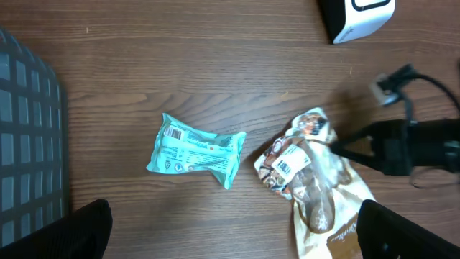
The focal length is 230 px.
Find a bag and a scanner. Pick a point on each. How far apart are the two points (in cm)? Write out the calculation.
Bag: pixel (309, 173), depth ~ 36.9 cm
Scanner: pixel (357, 16), depth ~ 34.9 cm
Offset across the image ~ 24.8 cm
Depth offset = 36.9 - 34.9 = 2.0 cm
Total distance = sqrt(offset across the image**2 + depth offset**2) = sqrt(24.8**2 + 2.0**2) = 24.9 cm
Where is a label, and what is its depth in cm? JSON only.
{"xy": [288, 160], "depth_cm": 35.7}
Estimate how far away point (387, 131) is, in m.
0.292
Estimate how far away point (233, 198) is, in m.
0.359
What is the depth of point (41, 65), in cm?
27.0
